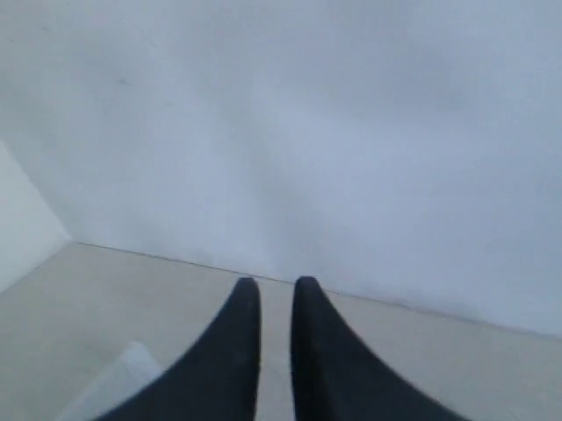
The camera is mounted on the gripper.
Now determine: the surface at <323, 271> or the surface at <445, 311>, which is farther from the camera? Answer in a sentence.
Comparing the surface at <445, 311> and the surface at <323, 271>, the more distant object is the surface at <323, 271>.
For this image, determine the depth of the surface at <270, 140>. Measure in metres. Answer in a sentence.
The distance between the lens and the surface at <270, 140> is 0.468 metres.
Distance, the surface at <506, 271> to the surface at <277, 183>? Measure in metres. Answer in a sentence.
The distance of the surface at <506, 271> from the surface at <277, 183> is about 0.251 metres.
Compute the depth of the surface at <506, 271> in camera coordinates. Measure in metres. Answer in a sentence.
Relative to the camera, the surface at <506, 271> sits at a depth of 0.413 metres.
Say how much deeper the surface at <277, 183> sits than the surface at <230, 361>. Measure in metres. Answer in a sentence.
The surface at <277, 183> sits deeper in the scene than the surface at <230, 361>, by 0.429 metres.
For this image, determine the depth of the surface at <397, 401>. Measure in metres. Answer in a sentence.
The surface at <397, 401> lies at roughly 0.065 metres from the camera.
